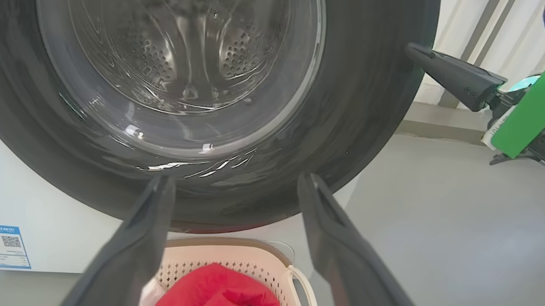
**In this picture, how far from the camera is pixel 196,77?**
Roughly 40.0 cm

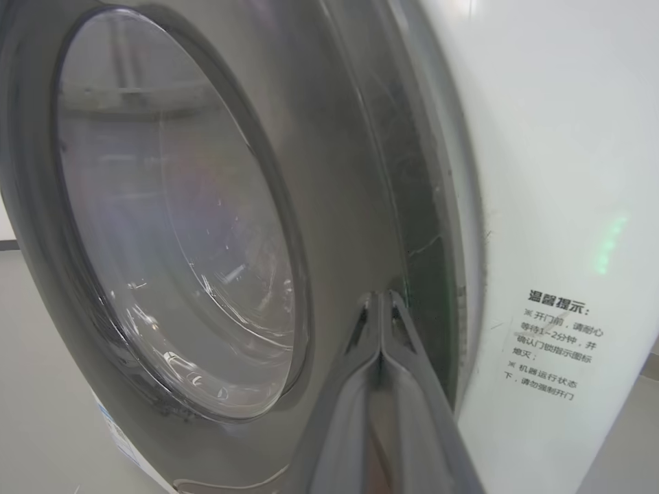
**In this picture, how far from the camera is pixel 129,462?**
Roughly 58.9 cm

